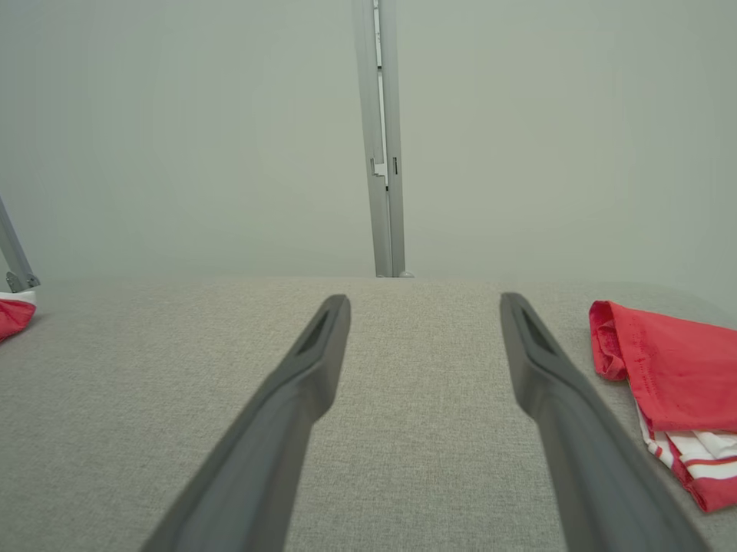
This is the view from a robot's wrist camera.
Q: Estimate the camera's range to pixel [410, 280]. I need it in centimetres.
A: It's 54.8 centimetres away.
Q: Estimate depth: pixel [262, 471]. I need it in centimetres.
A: Maybe 6.4 centimetres.
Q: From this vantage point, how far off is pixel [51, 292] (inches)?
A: 24.3 inches, roughly.
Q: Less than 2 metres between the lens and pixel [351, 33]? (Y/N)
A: Y
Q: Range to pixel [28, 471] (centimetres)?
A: Close to 29.6 centimetres.
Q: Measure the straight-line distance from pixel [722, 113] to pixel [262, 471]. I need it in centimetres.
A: Estimated: 93.1 centimetres.
